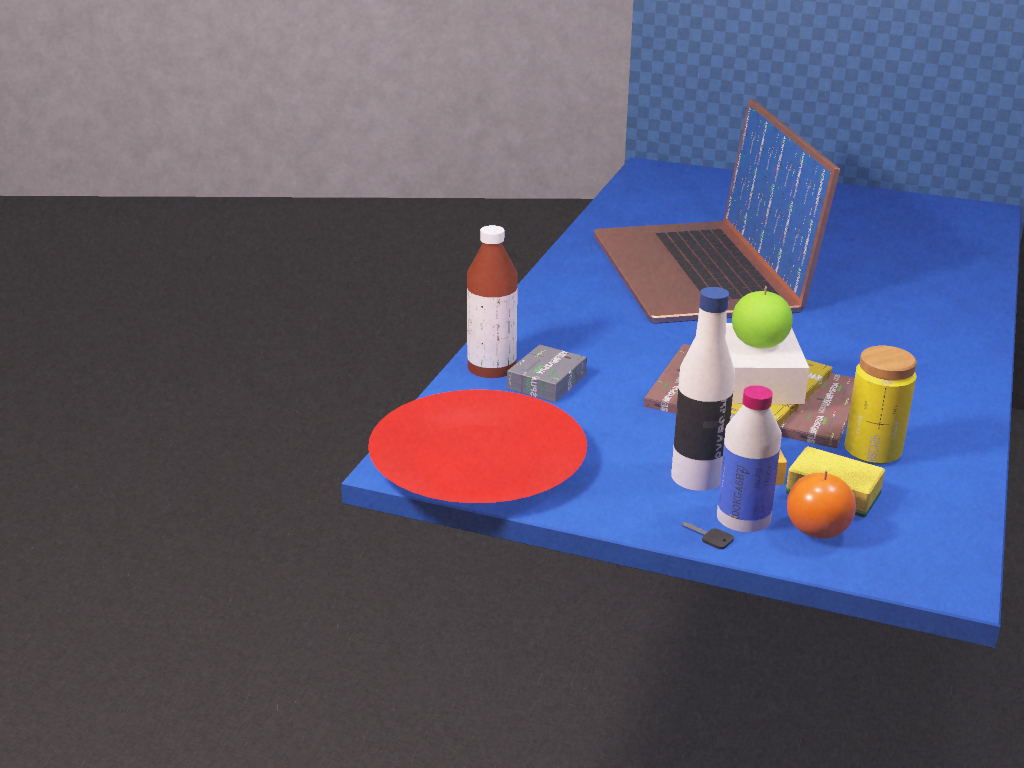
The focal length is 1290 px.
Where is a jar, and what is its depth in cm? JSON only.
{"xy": [880, 404], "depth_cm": 146.6}
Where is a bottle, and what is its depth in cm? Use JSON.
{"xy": [704, 398], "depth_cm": 140.0}
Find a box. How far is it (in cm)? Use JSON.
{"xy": [546, 373], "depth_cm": 164.0}
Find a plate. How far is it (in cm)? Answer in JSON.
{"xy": [477, 446], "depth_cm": 152.7}
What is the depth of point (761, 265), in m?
1.990
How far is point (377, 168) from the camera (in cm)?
434.9
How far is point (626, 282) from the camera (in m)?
1.940
